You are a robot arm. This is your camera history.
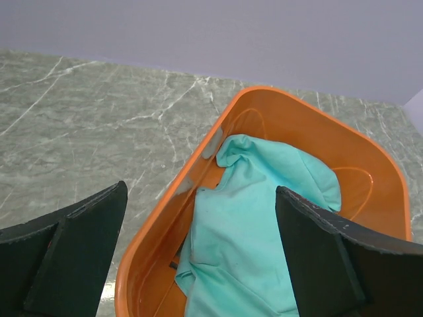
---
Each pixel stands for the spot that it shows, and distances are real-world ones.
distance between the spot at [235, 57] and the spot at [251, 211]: 40 cm
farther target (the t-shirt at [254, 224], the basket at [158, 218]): the t-shirt
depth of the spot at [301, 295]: 11 cm
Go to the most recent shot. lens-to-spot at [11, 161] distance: 40 cm
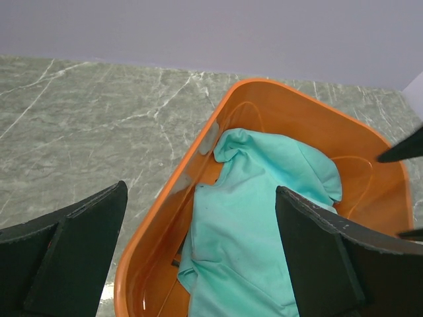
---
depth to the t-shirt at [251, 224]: 35 cm
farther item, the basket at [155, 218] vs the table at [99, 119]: the table
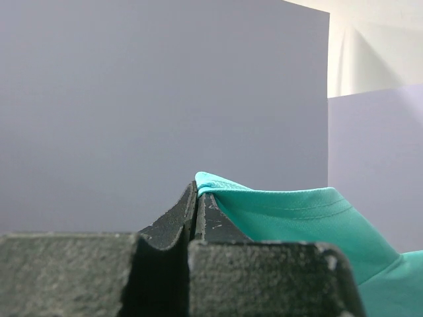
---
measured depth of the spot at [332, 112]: 104 cm
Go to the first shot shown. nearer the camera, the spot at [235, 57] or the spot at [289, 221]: the spot at [289, 221]
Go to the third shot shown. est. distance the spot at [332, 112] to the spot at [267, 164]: 38 cm
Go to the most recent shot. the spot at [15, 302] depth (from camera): 3 cm
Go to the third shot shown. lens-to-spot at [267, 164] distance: 91 cm
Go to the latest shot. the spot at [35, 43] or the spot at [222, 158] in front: the spot at [35, 43]
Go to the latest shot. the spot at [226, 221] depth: 9 cm
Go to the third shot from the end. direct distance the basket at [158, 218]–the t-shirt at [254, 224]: 17 cm
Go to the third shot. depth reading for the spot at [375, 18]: 92 cm
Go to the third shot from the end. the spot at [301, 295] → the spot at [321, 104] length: 70 cm
